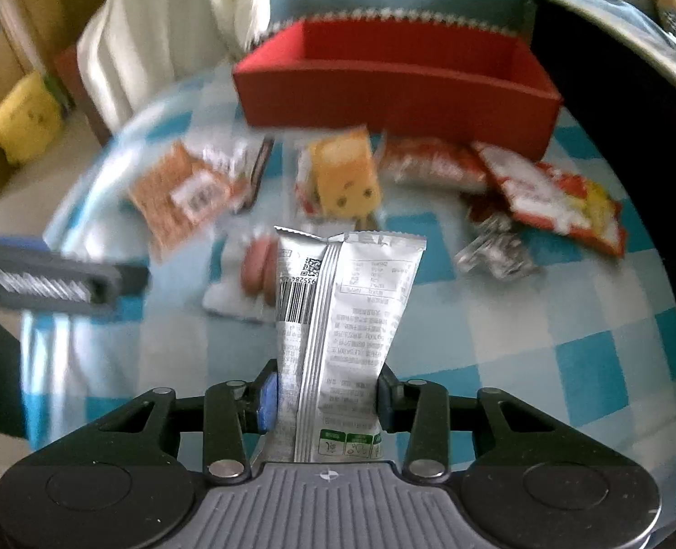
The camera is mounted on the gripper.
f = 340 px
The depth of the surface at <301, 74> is 24.6 cm.
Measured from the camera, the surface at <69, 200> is 31.2 cm away.
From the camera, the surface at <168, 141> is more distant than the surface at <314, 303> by 19.2 cm.
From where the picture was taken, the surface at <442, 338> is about 18.9 cm away.
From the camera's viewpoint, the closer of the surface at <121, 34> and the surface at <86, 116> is the surface at <121, 34>.
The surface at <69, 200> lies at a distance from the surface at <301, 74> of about 31.6 cm.
